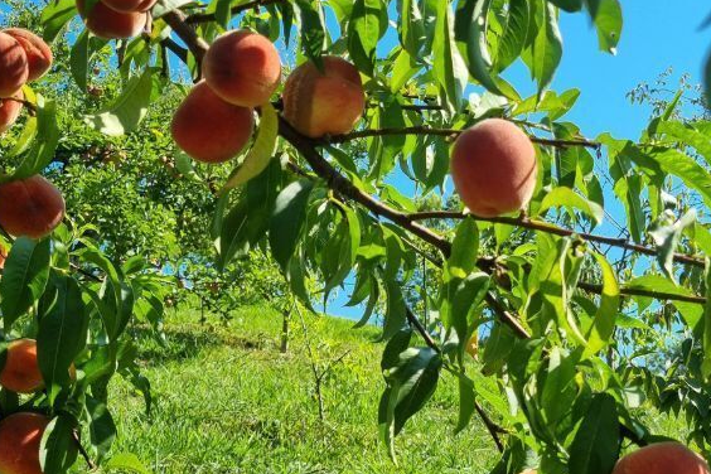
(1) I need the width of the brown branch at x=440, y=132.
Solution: 0.006m
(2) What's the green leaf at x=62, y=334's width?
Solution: 0.040m
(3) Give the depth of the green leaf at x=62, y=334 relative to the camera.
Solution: 1.158m
